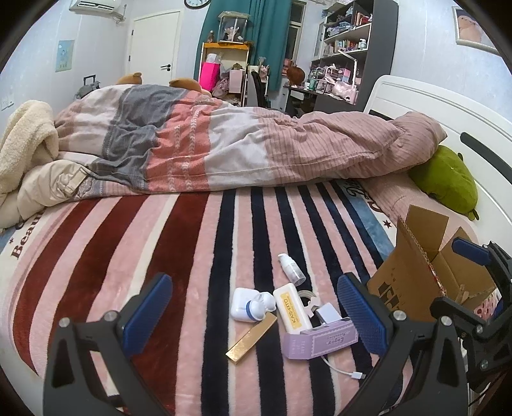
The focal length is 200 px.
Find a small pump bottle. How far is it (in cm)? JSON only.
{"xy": [290, 269], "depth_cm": 31.4}
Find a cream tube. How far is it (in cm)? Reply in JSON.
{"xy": [292, 308], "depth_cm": 25.5}
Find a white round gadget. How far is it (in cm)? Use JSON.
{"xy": [251, 308], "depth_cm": 23.5}
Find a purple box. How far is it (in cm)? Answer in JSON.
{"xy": [320, 342], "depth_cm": 19.7}
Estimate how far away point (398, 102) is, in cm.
83.7
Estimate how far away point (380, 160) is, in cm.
51.7
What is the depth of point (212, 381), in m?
0.172
